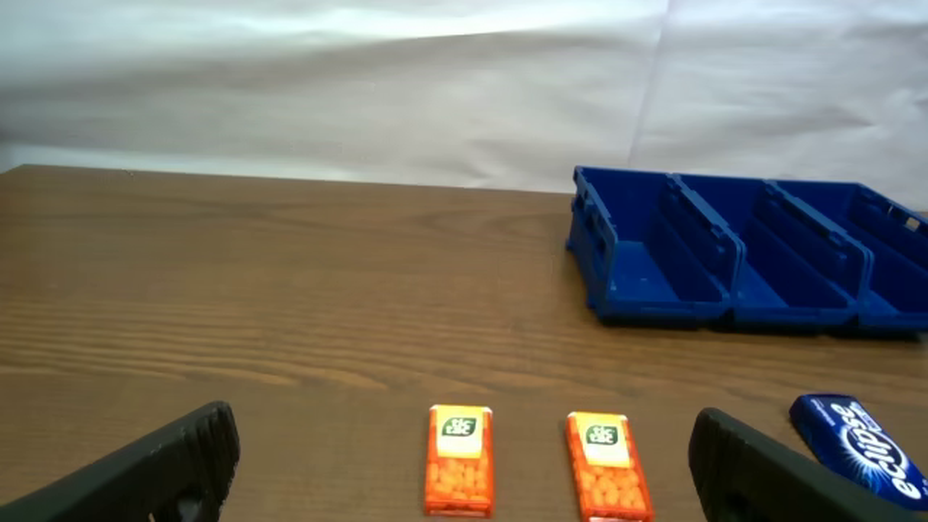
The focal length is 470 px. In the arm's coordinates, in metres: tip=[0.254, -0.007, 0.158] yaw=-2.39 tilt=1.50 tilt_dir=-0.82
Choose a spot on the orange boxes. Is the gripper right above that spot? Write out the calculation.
Orange boxes: at (461, 460)
Going straight down, the gripper lands: below the image
Gap right in the image ≈ 0.008 m
Gap up in the image ≈ 0.104 m
Image right, in the arm's axes = (cos(yaw), sin(yaw)) = (cos(-2.39), sin(-2.39)) = (-0.731, -0.683)
Image up, in the arm's axes = (-sin(yaw), cos(yaw)) = (0.683, -0.731)
Move = gap right × image right + gap up × image up = 0.008 × (-0.731, -0.683) + 0.104 × (0.683, -0.731) = (0.065, -0.081) m
New position = tip + move = (0.254, -0.007) + (0.065, -0.081) = (0.319, -0.088) m
Length of the move = √(0.065² + (-0.081)²) = 0.104 m
Lined up (within 0.02 m)? 0.104 ≥ 0.02, so no
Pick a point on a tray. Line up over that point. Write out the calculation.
Tray: at (740, 268)
Going straight down, the gripper lands: below the image
Gap right in the image ≈ 0.208 m
Gap up in the image ≈ 0.252 m
Image right, in the arm's axes = (cos(yaw), sin(yaw)) = (cos(-2.39), sin(-2.39)) = (-0.731, -0.683)
Image up, in the arm's axes = (-sin(yaw), cos(yaw)) = (0.683, -0.731)
Move = gap right × image right + gap up × image up = 0.208 × (-0.731, -0.683) + 0.252 × (0.683, -0.731) = (0.020, -0.326) m
New position = tip + move = (0.254, -0.007) + (0.020, -0.326) = (0.274, -0.333) m
Length of the move = √(0.020² + (-0.326)²) = 0.327 m
Lined up before moving (within 0.02 m)? 0.327 ≥ 0.02, so no
